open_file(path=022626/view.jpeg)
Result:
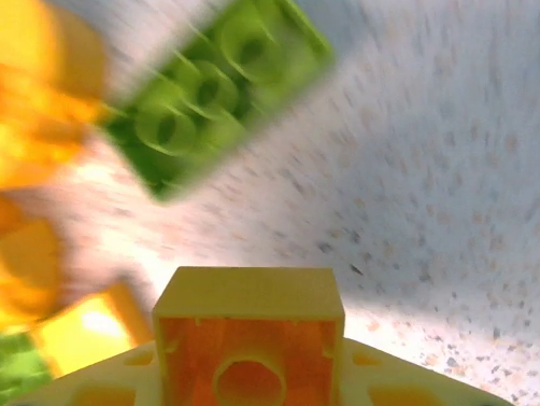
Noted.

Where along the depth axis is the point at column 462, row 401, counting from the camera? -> 6.7 centimetres
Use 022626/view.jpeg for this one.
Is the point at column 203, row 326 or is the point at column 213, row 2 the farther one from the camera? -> The point at column 213, row 2
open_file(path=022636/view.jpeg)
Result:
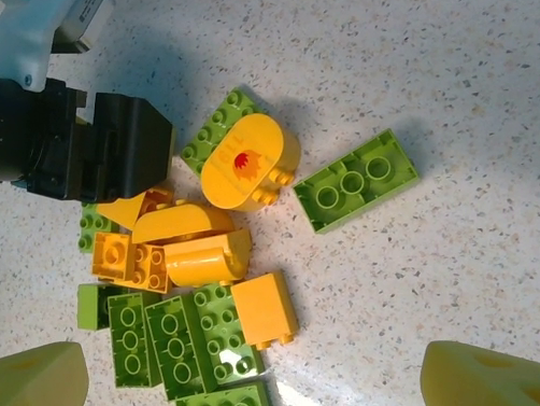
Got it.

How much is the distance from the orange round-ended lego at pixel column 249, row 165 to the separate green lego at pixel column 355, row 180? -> 6.3 centimetres
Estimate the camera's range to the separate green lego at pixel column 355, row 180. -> 24.2 centimetres
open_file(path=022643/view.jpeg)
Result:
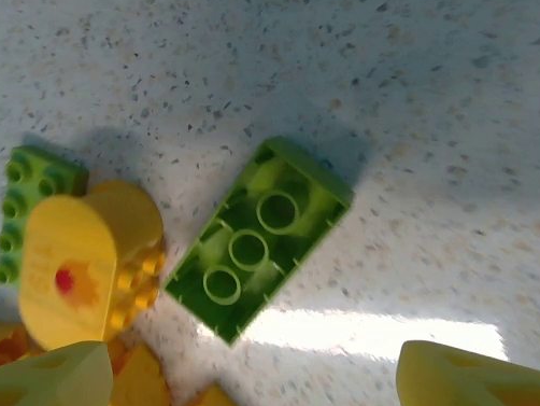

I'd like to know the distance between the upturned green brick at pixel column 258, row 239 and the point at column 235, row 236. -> 0.9 centimetres
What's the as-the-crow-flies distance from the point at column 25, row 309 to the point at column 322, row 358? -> 11.2 centimetres
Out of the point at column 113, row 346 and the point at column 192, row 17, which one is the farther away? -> The point at column 113, row 346
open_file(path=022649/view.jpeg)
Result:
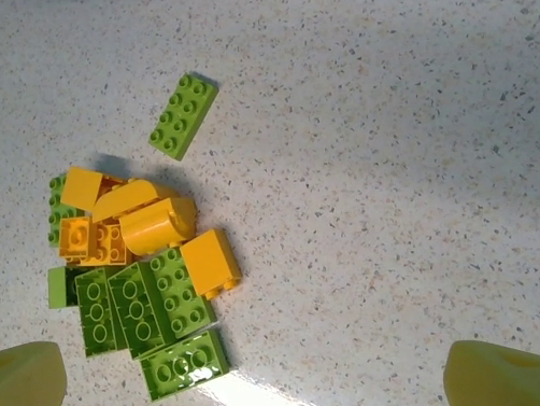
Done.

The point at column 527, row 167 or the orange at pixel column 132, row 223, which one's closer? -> The point at column 527, row 167
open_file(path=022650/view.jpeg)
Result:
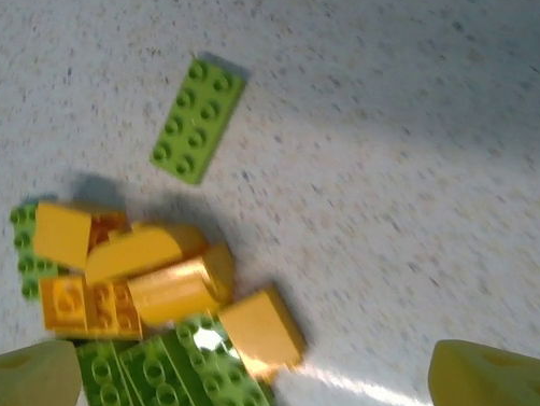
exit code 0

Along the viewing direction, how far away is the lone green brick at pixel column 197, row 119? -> 22.6 centimetres
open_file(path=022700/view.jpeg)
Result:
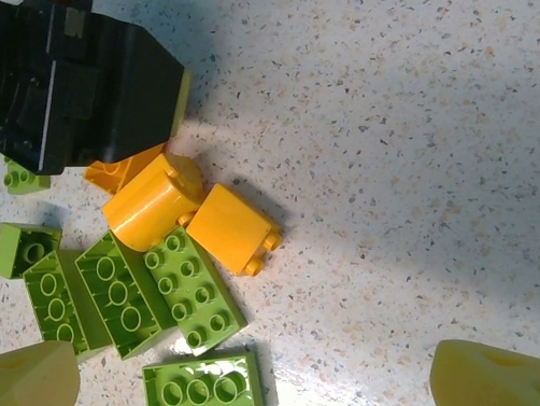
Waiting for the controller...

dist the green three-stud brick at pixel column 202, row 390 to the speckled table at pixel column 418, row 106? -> 17.6 centimetres
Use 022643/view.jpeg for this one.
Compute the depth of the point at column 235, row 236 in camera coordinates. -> 13.2 centimetres
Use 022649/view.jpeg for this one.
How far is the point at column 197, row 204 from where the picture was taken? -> 32.0 centimetres
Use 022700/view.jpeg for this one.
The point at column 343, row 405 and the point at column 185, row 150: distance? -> 15.7 centimetres
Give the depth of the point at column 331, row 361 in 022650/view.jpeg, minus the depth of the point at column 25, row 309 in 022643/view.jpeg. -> 7.1 centimetres
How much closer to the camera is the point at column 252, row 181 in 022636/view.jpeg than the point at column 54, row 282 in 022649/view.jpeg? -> 7.3 centimetres
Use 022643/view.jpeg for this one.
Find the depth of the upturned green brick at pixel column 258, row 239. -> 13.7 centimetres
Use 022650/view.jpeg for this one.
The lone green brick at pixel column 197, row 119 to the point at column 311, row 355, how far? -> 14.0 centimetres
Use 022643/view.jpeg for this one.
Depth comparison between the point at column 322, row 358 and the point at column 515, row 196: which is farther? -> The point at column 322, row 358
